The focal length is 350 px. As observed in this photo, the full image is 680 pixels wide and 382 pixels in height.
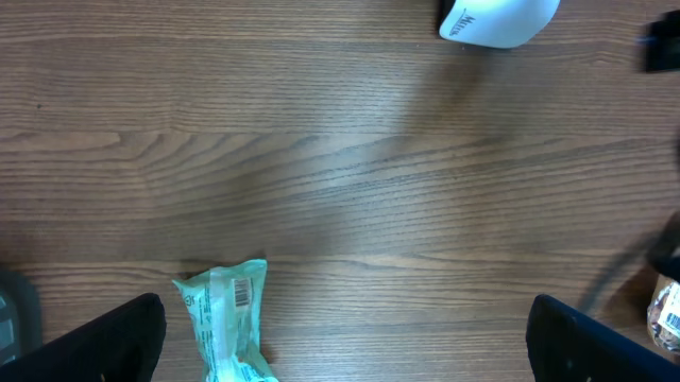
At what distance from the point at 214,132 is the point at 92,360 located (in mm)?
285

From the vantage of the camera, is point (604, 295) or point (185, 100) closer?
point (185, 100)

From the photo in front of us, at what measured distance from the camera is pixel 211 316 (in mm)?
301

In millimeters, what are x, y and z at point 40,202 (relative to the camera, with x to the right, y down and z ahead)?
(-282, 9, 320)

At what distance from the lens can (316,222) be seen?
0.343 meters

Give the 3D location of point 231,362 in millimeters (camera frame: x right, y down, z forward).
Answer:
(-96, 147, 297)

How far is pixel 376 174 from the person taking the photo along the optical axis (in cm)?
34.6

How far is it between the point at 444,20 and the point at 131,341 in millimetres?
334

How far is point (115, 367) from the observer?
7.9 centimetres

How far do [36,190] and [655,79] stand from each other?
0.636 m

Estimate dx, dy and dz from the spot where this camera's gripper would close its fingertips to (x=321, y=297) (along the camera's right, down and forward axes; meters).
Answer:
(-0.020, 0.073, 0.252)

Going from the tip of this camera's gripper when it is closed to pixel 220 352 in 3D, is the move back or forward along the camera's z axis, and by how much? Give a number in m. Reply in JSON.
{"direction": "forward", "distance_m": 0.201}

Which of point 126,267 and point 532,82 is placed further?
point 532,82

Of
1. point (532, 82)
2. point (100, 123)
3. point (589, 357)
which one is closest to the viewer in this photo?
point (589, 357)

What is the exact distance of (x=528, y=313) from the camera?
14.50 inches

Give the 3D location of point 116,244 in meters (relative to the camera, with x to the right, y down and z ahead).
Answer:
(-0.216, 0.050, 0.328)

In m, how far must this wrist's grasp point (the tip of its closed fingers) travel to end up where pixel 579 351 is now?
0.056

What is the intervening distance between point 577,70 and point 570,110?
1.69 inches

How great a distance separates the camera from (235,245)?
0.338 m

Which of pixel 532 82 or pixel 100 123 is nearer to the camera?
pixel 100 123

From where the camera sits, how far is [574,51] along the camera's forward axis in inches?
14.10

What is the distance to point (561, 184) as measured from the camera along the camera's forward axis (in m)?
0.364

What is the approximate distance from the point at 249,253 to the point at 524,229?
0.286 m

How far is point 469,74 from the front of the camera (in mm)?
350

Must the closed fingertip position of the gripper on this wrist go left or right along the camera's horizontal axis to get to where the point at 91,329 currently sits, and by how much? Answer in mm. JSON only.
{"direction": "left", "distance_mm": 53}

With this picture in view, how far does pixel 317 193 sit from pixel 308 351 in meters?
0.161

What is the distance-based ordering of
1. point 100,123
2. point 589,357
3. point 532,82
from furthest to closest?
point 532,82 → point 100,123 → point 589,357
